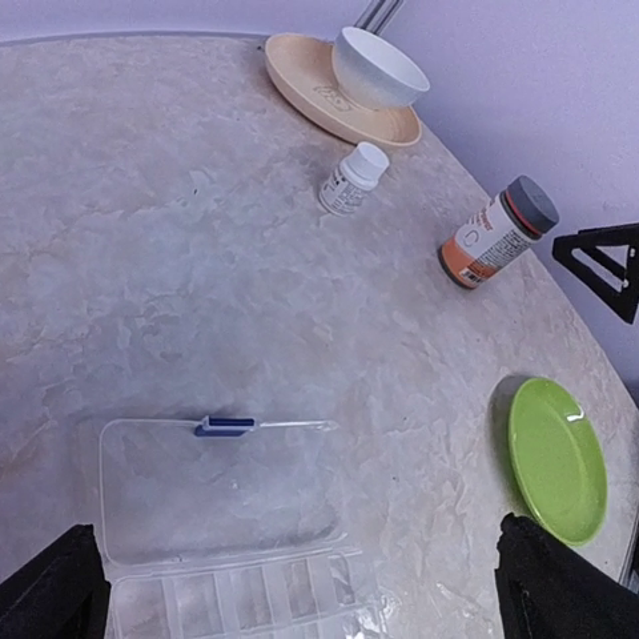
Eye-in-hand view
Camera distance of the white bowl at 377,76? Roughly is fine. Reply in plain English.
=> The estimated depth of the white bowl at 377,76 from the camera is 44 cm.
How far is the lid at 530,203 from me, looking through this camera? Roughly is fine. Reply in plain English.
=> The lid at 530,203 lies at roughly 34 cm from the camera.
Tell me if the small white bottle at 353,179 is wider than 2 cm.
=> yes
